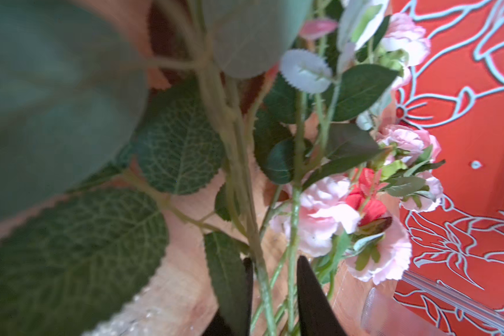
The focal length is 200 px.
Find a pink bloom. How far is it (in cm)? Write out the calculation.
Location: (394, 246)
Endpoints: (360, 279), (409, 237)
Span in the image = √((409 − 360)² + (279 − 237)²) = 65 px
Real span ≈ 6.2 cm
Depth = focal length × real span ÷ span in the image = 200 × 6.2 ÷ 65 = 19.1 cm
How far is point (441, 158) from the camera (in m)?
0.431
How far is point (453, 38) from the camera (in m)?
0.304
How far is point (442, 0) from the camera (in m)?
0.286
